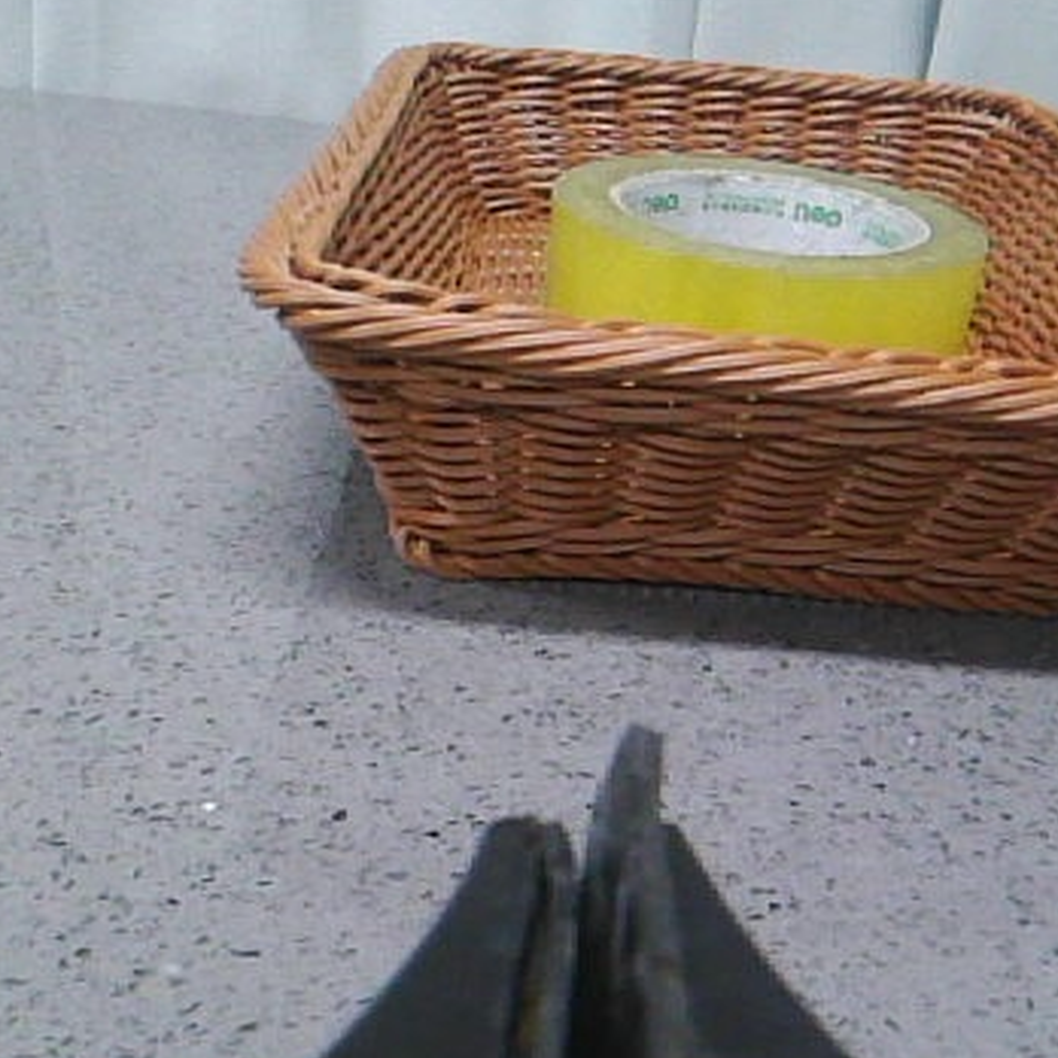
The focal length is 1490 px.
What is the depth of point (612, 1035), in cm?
9.6
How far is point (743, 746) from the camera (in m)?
0.275
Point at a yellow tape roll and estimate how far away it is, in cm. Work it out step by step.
Location: (700, 275)
Endpoints: (553, 226), (982, 271)
Span in the image = sqrt((982 - 553)^2 + (271 - 226)^2) = 431 px
Real span ≈ 10.3 cm
Depth = focal length * real span / span in the image = 1490 * 10.3 / 431 = 35.6 cm
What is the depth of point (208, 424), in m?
0.383
